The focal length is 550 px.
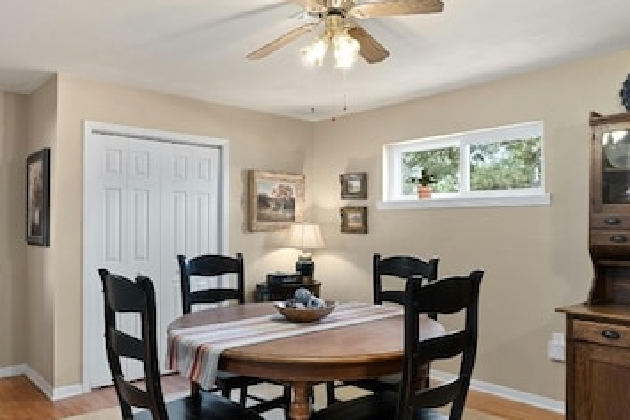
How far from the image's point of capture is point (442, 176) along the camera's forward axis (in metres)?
4.56

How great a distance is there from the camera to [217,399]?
2.37 metres

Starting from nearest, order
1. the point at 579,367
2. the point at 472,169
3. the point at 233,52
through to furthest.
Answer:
the point at 579,367 → the point at 233,52 → the point at 472,169

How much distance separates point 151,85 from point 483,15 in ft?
8.12

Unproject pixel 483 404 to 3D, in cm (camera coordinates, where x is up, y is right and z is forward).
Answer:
(-135, 116, 375)

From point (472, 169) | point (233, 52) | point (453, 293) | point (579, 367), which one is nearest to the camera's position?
point (453, 293)

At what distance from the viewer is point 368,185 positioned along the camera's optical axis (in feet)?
16.4

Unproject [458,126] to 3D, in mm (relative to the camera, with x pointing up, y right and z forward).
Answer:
(625, 1096, 4342)

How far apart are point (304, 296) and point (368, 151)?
256 cm

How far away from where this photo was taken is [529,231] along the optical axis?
3.86 meters

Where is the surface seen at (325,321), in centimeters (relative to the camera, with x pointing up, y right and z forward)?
(-53, 5, 259)

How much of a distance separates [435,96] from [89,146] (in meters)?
2.67

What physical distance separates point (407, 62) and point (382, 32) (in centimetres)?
58

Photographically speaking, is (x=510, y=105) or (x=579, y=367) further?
(x=510, y=105)

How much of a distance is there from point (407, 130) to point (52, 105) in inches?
108

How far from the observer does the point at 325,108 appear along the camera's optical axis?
16.6 feet

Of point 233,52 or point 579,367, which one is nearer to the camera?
point 579,367

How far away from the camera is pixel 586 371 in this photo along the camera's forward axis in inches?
115

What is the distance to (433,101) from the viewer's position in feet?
14.8

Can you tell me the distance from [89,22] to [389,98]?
2.43 metres

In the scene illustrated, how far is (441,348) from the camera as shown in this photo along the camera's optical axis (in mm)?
1969

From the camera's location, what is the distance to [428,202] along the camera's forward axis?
14.7ft

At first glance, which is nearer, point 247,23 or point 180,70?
point 247,23
